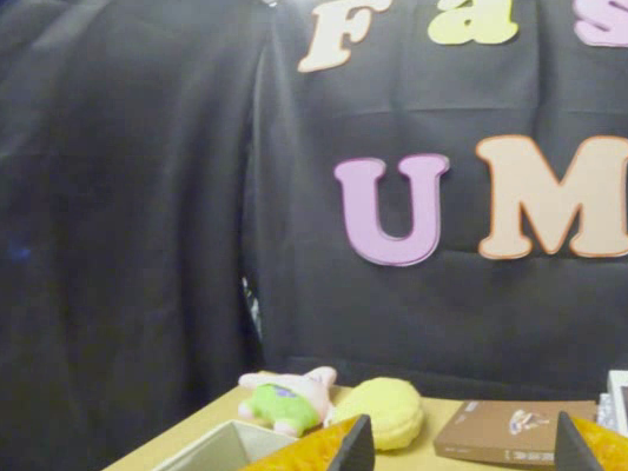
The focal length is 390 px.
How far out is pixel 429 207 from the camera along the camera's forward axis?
881mm

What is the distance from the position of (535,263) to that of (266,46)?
114.3 centimetres

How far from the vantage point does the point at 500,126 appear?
0.769 meters

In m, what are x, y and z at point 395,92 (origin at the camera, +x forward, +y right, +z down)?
(0.930, 0.178, -0.426)

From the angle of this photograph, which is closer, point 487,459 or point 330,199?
point 487,459

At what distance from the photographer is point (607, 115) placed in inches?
24.76

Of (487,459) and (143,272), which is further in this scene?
(143,272)

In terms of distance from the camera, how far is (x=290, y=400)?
2.120ft

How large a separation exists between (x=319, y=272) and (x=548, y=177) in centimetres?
65.4

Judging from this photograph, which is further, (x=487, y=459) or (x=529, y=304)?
(x=529, y=304)

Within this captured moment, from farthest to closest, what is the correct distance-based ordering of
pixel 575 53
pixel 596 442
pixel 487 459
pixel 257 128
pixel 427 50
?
pixel 257 128
pixel 427 50
pixel 575 53
pixel 487 459
pixel 596 442

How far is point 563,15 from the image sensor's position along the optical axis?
2.204 ft

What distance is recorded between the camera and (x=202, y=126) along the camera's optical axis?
102.9 cm

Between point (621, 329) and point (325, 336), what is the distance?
78.2cm

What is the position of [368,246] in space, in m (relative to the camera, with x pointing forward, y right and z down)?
(0.985, 0.138, 0.033)

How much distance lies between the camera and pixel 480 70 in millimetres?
795

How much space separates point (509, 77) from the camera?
75.3 cm

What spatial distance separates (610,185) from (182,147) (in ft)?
3.427

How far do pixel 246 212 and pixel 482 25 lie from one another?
0.875 m

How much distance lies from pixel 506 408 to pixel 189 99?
3.700 feet

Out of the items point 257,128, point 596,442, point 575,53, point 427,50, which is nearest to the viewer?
point 596,442

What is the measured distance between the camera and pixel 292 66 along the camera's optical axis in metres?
1.144

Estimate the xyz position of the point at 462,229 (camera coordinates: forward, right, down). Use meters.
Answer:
(0.836, 0.336, -0.020)
